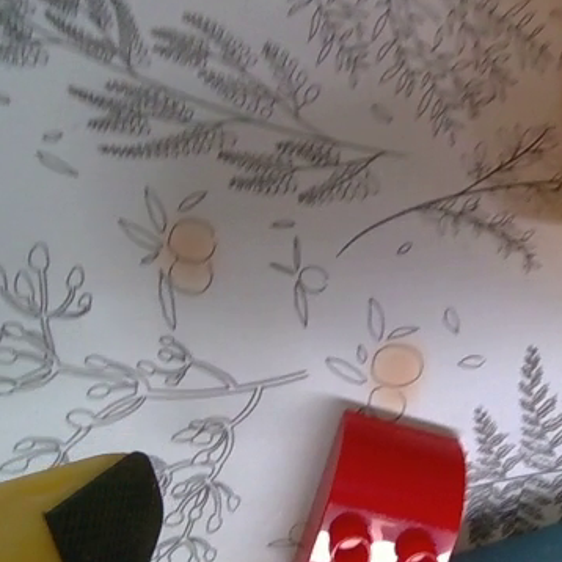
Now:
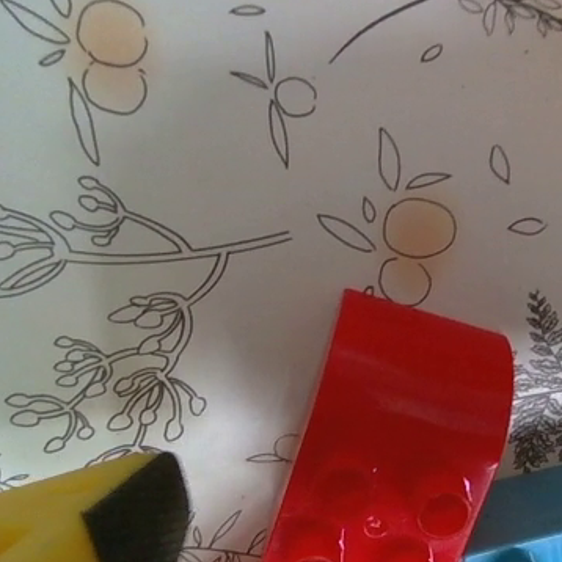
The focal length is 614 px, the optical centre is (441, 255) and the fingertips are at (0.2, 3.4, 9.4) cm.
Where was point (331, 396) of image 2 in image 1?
[340, 487]
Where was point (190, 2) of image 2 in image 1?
[245, 220]
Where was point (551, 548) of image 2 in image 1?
out of view
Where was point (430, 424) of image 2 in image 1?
[409, 505]
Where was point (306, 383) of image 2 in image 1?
[315, 483]
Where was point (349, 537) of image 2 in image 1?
out of view
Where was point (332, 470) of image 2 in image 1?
[340, 542]
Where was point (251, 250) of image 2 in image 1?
[279, 384]
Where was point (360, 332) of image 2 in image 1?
[356, 441]
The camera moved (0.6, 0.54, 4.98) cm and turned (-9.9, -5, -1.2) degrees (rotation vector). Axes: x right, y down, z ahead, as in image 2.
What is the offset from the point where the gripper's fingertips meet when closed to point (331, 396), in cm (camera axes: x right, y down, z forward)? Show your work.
Match in image 1: (340, 487)
Lens distortion: small
Without the rotation = (340, 487) rotated by (9.9, 5, 1.2) degrees = (394, 369)
Disparity in x = 394 − 331 = 63 px
Pixels from centre = 394 − 441 = -47 px
Depth = (focal length × move right − pixels from centre × move ahead) ÷ disparity = (614 × 0.6 − (-47) × 4.98) ÷ 63 = (368.4 − (-234.06)) ÷ 63 = 602.46 ÷ 63 = 9.6 cm
Right of the camera = (x − centre x) × depth ÷ focal length = (331 − 441) × 9.6 ÷ 614 = -1.7 cm
Down from the camera = (y − centre y) × depth ÷ focal length = (396 − 255) × 9.6 ÷ 614 = 2.2 cm
From the fingertips = (right, down, depth) − fingertips = (-1.7, 2.2, 9.6) − (0.2, 3.4, 9.4) = (-1.9, -1.2, 0.2) cm
Between the fingers? maybe
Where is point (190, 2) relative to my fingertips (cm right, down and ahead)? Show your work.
Match in image 1: (245, 220)
Lens distortion: small
Without the rotation = (245, 220) rotated by (9.9, 5, 1.2) degrees = (300, 110)
Disparity in x = 300 − 190 = 110 px
Pixels from centre = 300 − 441 = -141 px
Depth = (focal length × move right − pixels from centre × move ahead) ÷ disparity = (614 × 0.6 − (-141) × 4.98) ÷ 110 = (368.4 − (-702.18)) ÷ 110 = 1070.58 ÷ 110 = 9.7 cm
Right of the camera = (x − centre x) × depth ÷ focal length = (190 − 441) × 9.7 ÷ 614 = -4.0 cm
Down from the camera = (y − centre y) × depth ÷ focal length = (2 − 255) × 9.7 ÷ 614 = -4.0 cm
From the fingertips = (right, down, depth) − fingertips = (-4.0, -4.0, 9.7) − (0.2, 3.4, 9.4) = (-4.2, -7.4, 0.3) cm
Between the fingers? no
